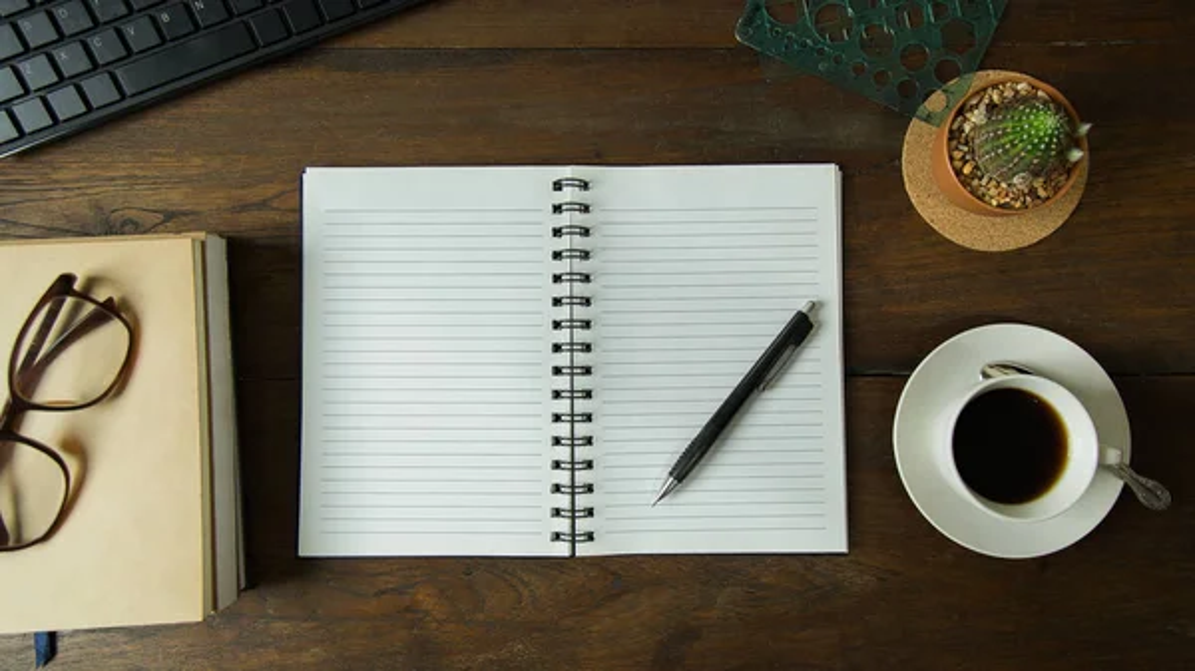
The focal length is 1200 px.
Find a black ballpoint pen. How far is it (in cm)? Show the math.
Pixel: (739, 397)
Opposite edges: (652, 504), (813, 303)
Apparent size = √((813 - 652)² + (504 - 303)²) = 258 px
Real size ≈ 14.0 cm
Distance from the camera = focal length × real size / apparent size = 1200 × 14.0 / 258 = 65.1 cm
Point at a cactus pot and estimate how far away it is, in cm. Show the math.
Pixel: (949, 170)
Opposite edges: (939, 186), (1074, 112)
Apparent size = √((1074 - 939)² + (186 - 112)²) = 154 px
Real size ≈ 8.3 cm
Distance from the camera = focal length × real size / apparent size = 1200 × 8.3 / 154 = 64.7 cm
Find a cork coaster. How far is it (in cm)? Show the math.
Pixel: (962, 218)
Opposite edges: (903, 150), (1044, 235)
Apparent size = √((1044 - 903)² + (235 - 150)²) = 165 px
Real size ≈ 9.1 cm
Distance from the camera = focal length × real size / apparent size = 1200 × 9.1 / 165 = 66.2 cm
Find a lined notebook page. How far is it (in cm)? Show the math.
Pixel: (700, 345)
Opposite edges: (712, 170), (719, 548)
Apparent size = √((719 - 712)² + (548 - 170)²) = 378 px
Real size ≈ 20.8 cm
Distance from the camera = focal length × real size / apparent size = 1200 × 20.8 / 378 = 66.0 cm
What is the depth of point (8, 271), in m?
0.616
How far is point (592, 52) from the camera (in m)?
0.668
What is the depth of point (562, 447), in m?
0.655
